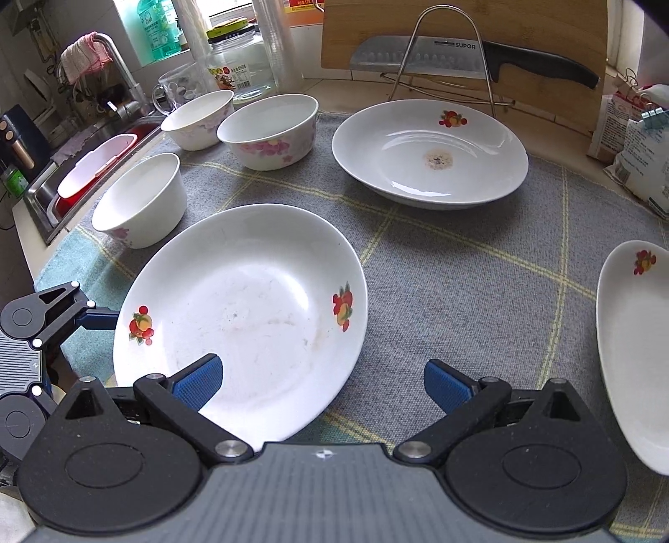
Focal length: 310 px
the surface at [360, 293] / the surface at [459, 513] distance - 139 mm
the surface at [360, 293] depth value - 172 mm
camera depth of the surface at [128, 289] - 258 mm
